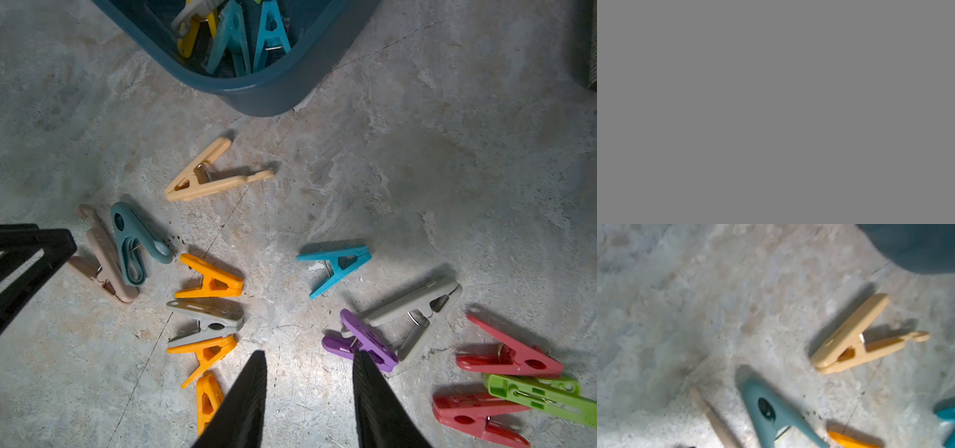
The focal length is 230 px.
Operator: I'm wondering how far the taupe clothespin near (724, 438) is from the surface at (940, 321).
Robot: 16.3 cm
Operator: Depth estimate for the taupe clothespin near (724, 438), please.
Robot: 12.5 cm
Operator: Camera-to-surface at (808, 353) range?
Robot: 14.7 cm
